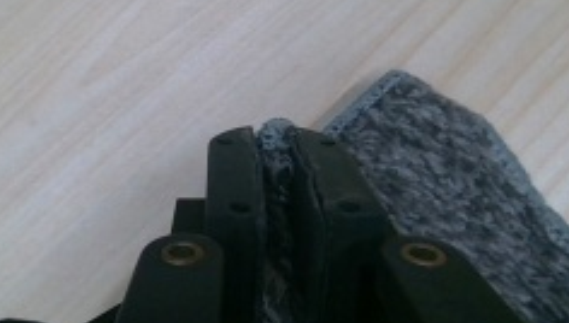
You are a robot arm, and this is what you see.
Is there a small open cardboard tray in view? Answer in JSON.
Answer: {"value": false}
